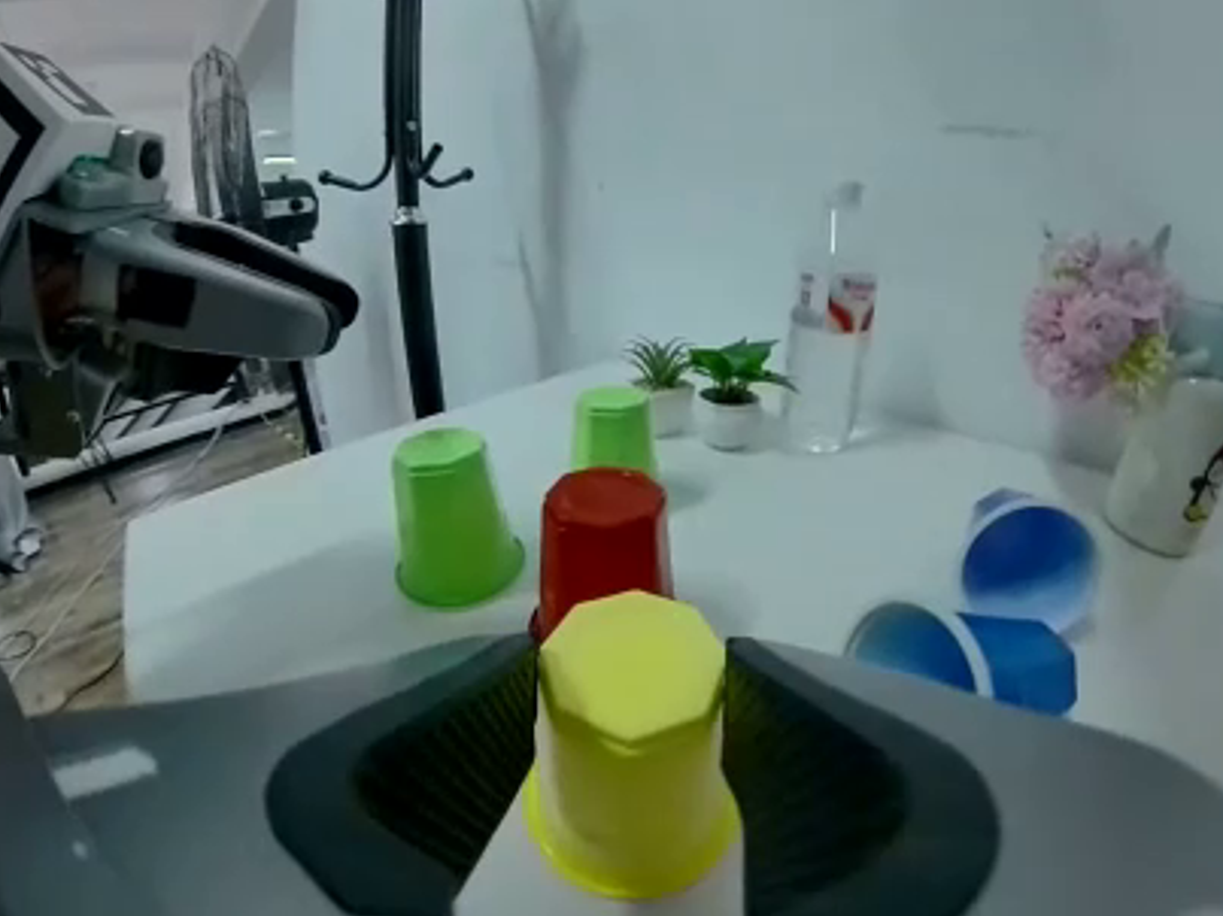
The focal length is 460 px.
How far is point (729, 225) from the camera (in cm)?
52.0
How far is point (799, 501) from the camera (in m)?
0.311
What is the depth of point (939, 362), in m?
0.419
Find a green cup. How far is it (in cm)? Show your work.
Position in the image: (459, 547)
Endpoints: (398, 520), (501, 514)
Apparent size = √((501 - 398)² + (520 - 514)²) = 103 px
True size ≈ 5.1 cm
Distance = focal length × true size / apparent size = 460 × 5.1 / 103 = 22.8 cm
